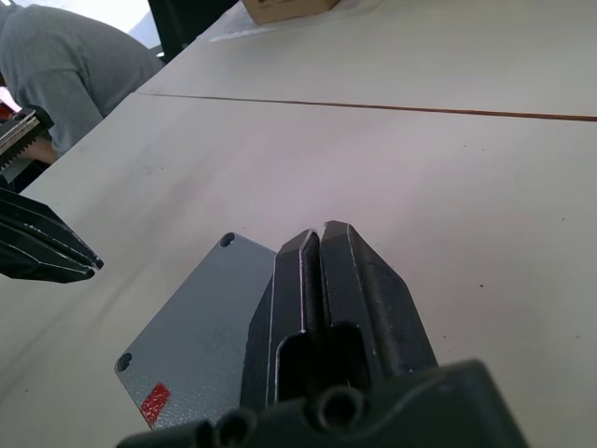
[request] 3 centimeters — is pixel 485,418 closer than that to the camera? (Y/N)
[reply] N
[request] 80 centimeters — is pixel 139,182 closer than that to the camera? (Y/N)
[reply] Y
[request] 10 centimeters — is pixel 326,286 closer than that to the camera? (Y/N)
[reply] Y
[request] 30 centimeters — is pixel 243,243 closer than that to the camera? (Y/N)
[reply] Y
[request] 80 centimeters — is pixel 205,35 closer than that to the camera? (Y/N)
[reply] Y
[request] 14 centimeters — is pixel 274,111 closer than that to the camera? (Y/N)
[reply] N
